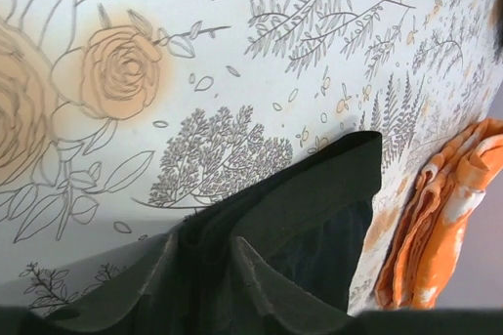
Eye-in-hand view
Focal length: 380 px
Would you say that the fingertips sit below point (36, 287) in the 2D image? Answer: no
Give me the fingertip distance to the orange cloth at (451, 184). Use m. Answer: 0.37 m
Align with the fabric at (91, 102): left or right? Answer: left
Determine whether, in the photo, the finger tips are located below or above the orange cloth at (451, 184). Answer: below
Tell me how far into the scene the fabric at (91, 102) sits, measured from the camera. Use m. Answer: 0.10 m
